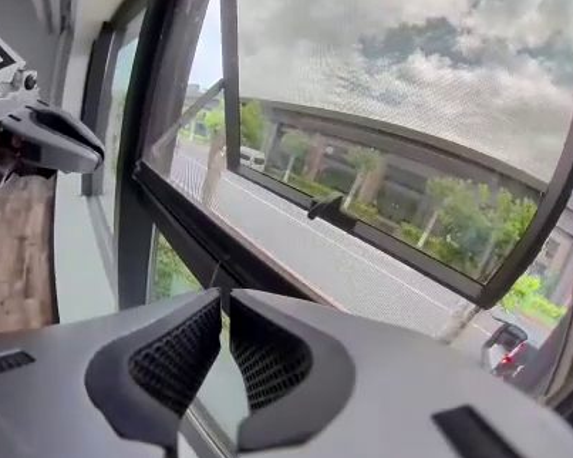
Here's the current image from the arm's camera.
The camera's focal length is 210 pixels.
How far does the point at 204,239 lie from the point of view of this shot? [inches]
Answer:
12.7 in
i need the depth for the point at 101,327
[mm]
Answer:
52 mm
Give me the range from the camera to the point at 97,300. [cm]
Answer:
85.1 cm
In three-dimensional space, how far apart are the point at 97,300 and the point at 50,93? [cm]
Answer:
284.2 cm
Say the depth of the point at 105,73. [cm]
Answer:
106.5 cm
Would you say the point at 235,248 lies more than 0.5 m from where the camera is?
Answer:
No
